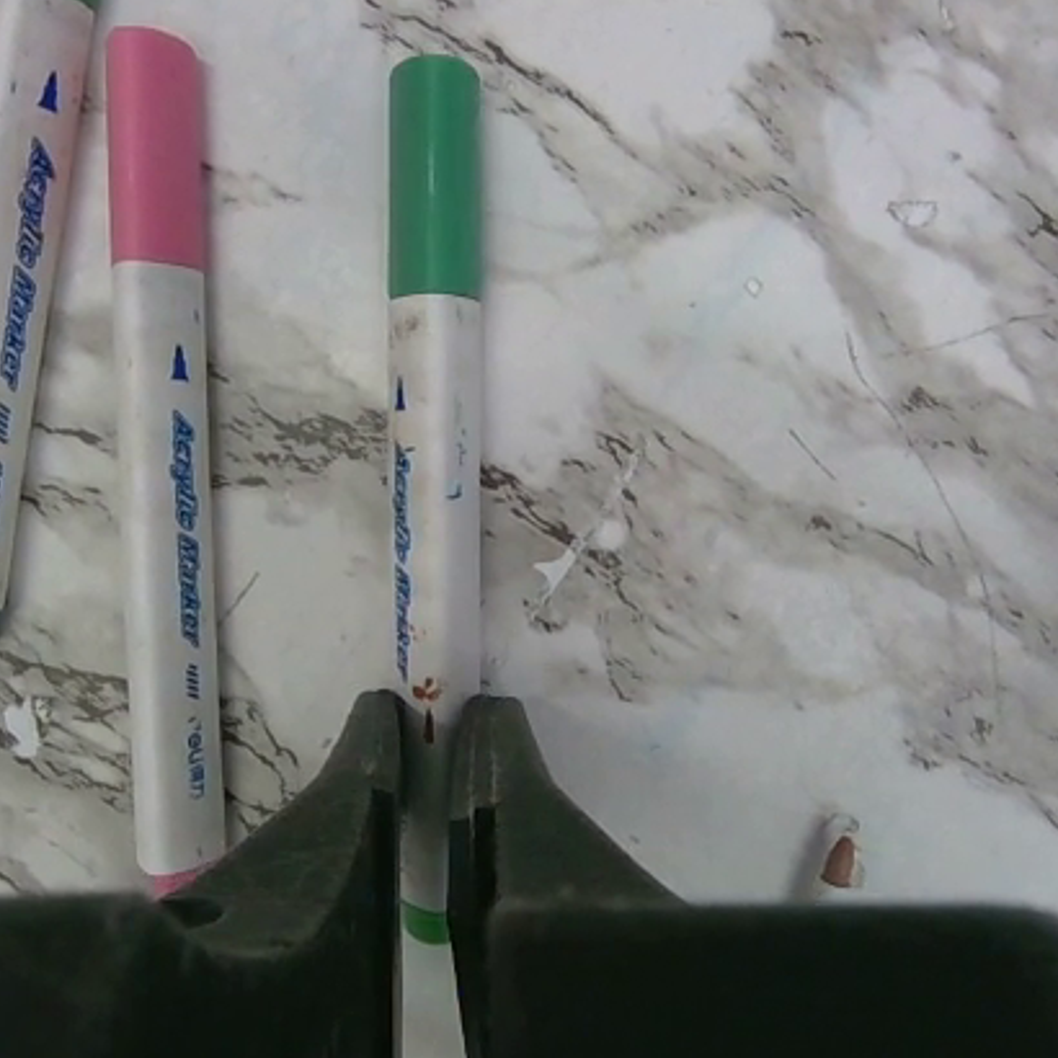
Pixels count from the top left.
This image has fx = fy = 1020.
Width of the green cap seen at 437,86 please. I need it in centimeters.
I'd estimate 1.1 cm.
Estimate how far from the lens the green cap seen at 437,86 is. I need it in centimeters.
12.9 cm.
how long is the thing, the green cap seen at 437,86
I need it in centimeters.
I'd guess 3.1 cm.
